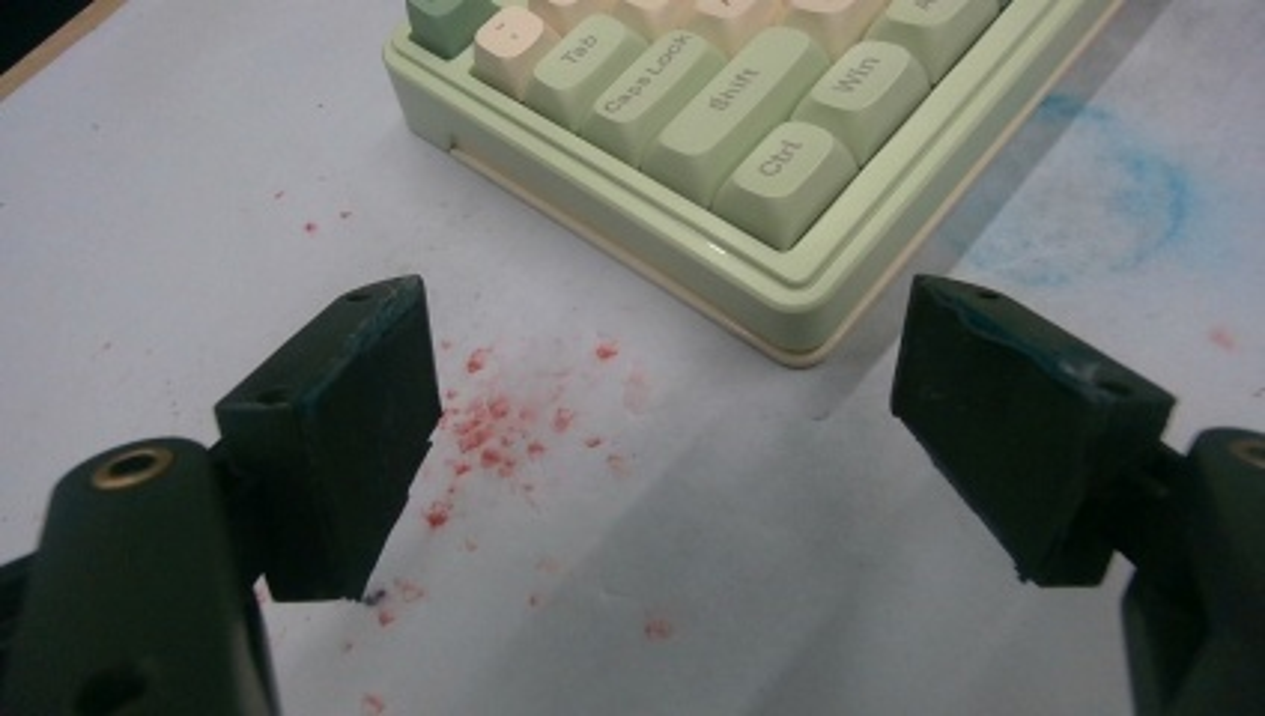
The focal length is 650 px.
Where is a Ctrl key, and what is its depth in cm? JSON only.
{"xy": [789, 180], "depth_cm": 11.5}
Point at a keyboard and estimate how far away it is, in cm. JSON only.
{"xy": [753, 138], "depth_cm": 12.5}
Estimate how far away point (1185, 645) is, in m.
0.061
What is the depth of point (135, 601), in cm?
5.3
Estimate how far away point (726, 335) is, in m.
0.138
